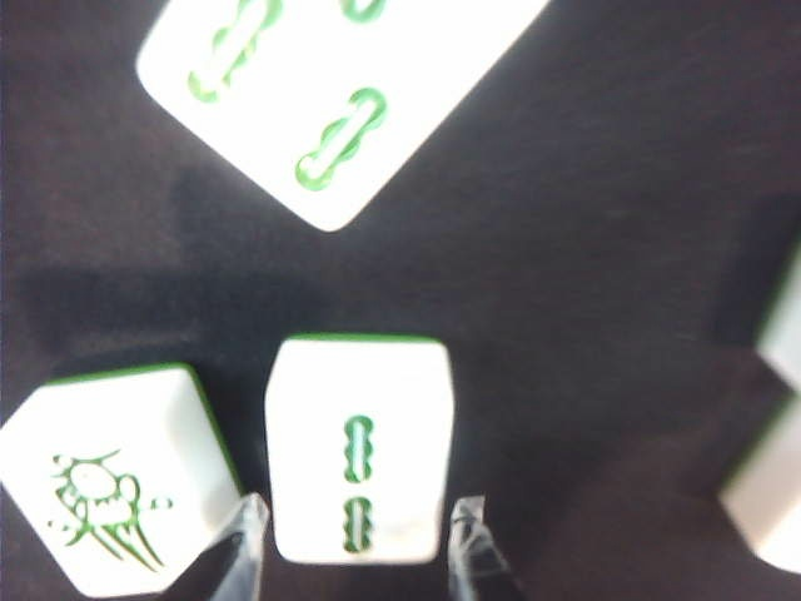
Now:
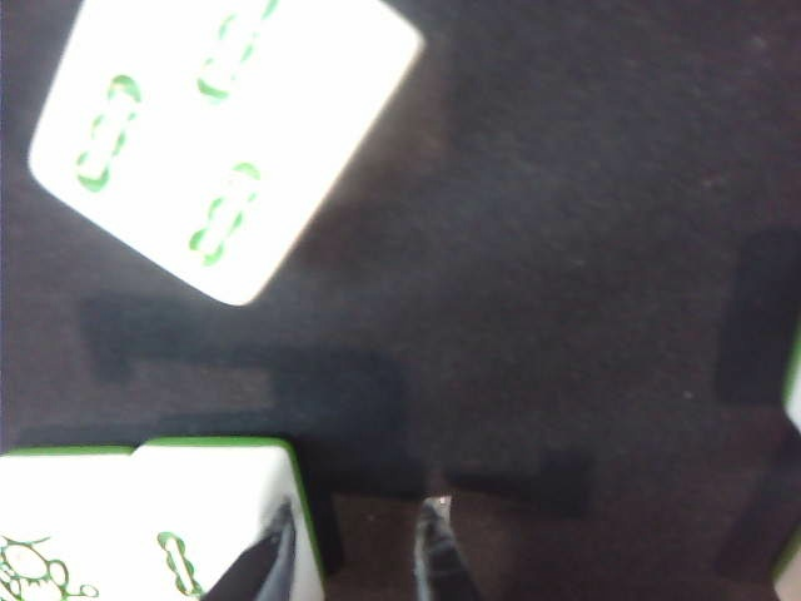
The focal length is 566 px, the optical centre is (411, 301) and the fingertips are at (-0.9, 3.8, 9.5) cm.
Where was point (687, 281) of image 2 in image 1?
[706, 235]
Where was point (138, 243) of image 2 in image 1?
[239, 162]
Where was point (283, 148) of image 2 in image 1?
[413, 77]
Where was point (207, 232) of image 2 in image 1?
[317, 155]
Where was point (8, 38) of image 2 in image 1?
out of view
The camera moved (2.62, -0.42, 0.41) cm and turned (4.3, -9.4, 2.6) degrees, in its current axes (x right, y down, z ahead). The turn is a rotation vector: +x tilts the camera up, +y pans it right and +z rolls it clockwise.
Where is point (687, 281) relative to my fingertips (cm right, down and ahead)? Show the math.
Match in image 1: (706, 235)
Lens distortion: small
With the camera's turn undone = (706, 235) rotated by (-4.3, 9.4, -2.6) degrees = (831, 256)
Shift in x = 831 − 687 = 144 px
Pixels from centre = 831 − 411 = 420 px
Depth = (focal length × move right − pixels from centre × move ahead) / shift = (566 × 2.62 − 420 × 0.41) / 144 = (1482.92 − 172.2) / 144 = 1310.72 / 144 = 9.1 cm
Right of the camera = (x − centre x) × depth / focal length = (687 − 411) × 9.1 / 566 = 4.4 cm
Down from the camera = (y − centre y) × depth / focal length = (281 − 301) × 9.1 / 566 = -0.3 cm
Offset = (right, down, depth) − fingertips = (4.4, -0.3, 9.1) − (-0.9, 3.8, 9.5) = (5.3, -4.1, -0.4) cm
Between the fingers? no
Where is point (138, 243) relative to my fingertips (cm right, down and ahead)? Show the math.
Match in image 1: (239, 162)
Lens distortion: small
With the camera's turn undone = (239, 162) rotated by (-4.3, 9.4, -2.6) degrees = (333, 216)
Shift in x = 333 − 138 = 195 px
Pixels from centre = 333 − 411 = -78 px
Depth = (focal length × move right − pixels from centre × move ahead) / shift = (566 × 2.62 − (-78) × 0.41) / 195 = (1482.92 − (-31.98)) / 195 = 1514.9 / 195 = 7.8 cm
Right of the camera = (x − centre x) × depth / focal length = (138 − 411) × 7.8 / 566 = -3.8 cm
Down from the camera = (y − centre y) × depth / focal length = (243 − 301) × 7.8 / 566 = -0.8 cm
Offset = (right, down, depth) − fingertips = (-3.8, -0.8, 7.8) − (-0.9, 3.8, 9.5) = (-2.9, -4.6, -1.7) cm
Between the fingers? no
